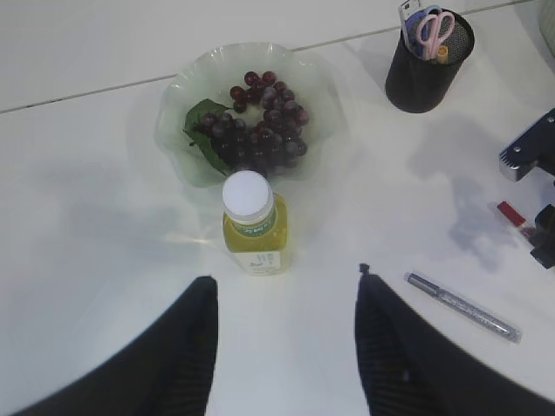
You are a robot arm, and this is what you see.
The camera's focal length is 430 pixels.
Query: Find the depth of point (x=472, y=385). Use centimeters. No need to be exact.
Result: 7
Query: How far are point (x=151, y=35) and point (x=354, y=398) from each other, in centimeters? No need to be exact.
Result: 57
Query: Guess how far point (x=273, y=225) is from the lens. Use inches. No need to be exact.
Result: 15
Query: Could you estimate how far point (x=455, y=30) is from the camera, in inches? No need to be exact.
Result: 20
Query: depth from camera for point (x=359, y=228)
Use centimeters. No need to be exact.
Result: 53
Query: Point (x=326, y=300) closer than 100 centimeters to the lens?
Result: Yes
